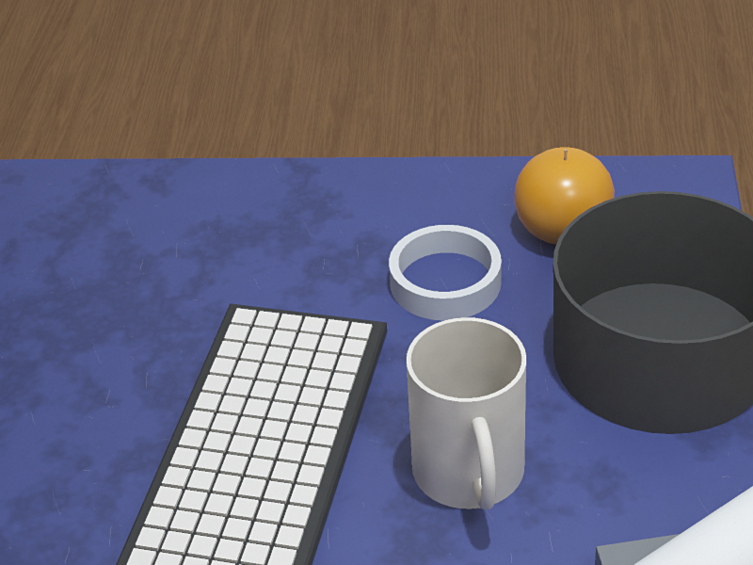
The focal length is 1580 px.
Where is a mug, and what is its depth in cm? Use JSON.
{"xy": [467, 427], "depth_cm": 106.6}
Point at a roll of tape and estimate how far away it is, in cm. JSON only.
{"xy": [445, 300], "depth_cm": 125.5}
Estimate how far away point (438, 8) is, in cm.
305.2
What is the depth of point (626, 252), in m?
1.260
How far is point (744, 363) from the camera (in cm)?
113.4
